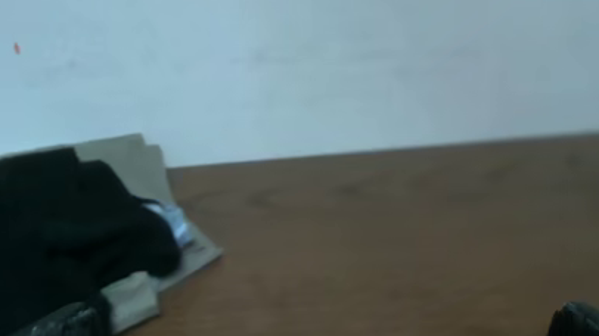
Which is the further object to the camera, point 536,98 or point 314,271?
point 536,98

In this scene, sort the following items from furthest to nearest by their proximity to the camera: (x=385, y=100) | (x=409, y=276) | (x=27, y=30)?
1. (x=385, y=100)
2. (x=27, y=30)
3. (x=409, y=276)

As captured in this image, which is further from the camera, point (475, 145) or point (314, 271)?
point (475, 145)

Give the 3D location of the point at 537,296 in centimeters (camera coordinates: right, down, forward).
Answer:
(21.5, 11.6, 42.1)

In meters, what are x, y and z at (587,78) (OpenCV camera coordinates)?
(0.431, -0.133, 0.685)

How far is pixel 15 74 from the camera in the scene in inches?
22.26

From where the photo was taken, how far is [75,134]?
608mm

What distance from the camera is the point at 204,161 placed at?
0.65m

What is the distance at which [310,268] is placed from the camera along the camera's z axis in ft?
1.51

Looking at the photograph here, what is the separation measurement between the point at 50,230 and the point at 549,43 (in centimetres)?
64.6

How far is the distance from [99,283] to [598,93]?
2.353ft

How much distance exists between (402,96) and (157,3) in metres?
0.33

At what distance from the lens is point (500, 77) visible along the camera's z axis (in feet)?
2.17

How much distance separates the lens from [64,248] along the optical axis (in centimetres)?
37.7

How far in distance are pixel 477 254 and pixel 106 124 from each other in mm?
460

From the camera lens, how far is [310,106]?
2.088 feet

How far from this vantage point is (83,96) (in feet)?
1.93

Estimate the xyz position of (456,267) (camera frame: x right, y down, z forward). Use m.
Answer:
(0.153, 0.097, 0.459)

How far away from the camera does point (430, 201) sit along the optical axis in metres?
0.56

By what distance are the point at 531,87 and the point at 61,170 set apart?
61.5 centimetres

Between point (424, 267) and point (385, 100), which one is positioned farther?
point (385, 100)

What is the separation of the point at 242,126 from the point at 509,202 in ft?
1.14

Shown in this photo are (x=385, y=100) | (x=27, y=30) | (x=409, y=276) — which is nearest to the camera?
(x=409, y=276)
